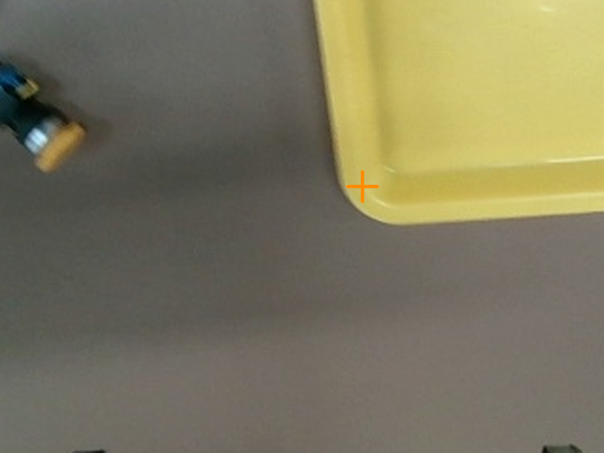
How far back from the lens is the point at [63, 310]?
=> About 23.1 inches
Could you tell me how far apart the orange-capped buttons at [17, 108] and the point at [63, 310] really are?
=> About 6.8 inches
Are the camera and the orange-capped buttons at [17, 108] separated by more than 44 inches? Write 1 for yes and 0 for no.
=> 0
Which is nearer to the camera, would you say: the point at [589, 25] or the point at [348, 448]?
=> The point at [589, 25]
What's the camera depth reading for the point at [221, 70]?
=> About 18.7 inches
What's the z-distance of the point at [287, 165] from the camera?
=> About 19.6 inches
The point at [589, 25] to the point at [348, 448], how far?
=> About 15.0 inches
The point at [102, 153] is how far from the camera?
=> About 20.4 inches
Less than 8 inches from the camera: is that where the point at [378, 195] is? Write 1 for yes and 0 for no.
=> 0
